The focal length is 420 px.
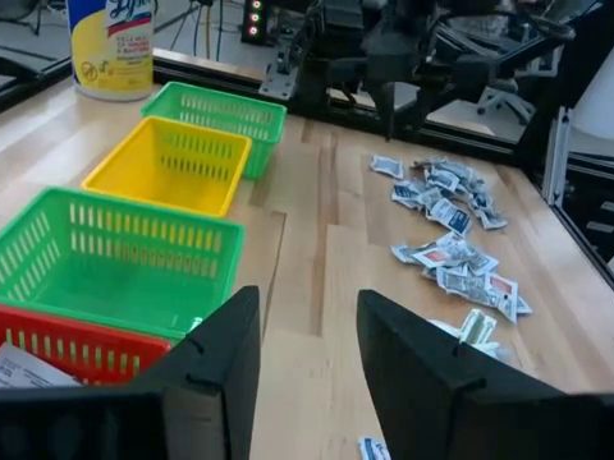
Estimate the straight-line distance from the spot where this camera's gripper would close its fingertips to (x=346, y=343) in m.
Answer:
0.222

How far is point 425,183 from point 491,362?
50.8 centimetres

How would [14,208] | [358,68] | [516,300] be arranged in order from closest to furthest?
[14,208], [516,300], [358,68]

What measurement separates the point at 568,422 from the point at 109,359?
0.227m

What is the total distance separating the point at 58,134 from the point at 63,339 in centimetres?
34.0

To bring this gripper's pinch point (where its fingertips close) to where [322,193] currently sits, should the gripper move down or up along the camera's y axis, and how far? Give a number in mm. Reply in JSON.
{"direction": "up", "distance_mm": 63}

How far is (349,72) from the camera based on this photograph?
50.2 cm

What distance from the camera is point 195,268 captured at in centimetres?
32.6

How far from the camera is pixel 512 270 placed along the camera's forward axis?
0.455 metres

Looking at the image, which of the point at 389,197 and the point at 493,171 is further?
the point at 493,171

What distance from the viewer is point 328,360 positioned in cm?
30.3

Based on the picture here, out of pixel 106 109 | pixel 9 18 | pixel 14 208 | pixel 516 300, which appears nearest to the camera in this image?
pixel 14 208

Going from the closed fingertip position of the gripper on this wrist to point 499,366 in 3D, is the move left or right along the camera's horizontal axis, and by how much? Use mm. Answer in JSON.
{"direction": "right", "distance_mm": 29}

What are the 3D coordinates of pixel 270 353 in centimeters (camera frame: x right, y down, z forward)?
(-2.7, 8.9, 29.6)

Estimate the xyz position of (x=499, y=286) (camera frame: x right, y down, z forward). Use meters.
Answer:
(0.186, 0.055, 0.415)

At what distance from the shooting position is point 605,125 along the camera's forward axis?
3.636 m

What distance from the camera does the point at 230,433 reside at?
66 mm

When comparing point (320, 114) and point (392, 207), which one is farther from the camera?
point (320, 114)

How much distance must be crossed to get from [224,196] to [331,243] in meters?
0.123

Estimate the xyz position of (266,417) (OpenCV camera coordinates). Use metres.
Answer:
(-0.026, 0.118, 0.257)

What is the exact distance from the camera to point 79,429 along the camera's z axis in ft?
0.113

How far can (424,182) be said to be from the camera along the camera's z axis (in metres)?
0.559

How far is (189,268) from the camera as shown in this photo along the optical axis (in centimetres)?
32.6

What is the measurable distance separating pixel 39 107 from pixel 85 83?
0.073m

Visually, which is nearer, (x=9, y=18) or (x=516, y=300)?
(x=516, y=300)

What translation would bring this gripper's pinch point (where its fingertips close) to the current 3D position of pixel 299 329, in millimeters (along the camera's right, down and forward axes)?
(-8, 56, 210)
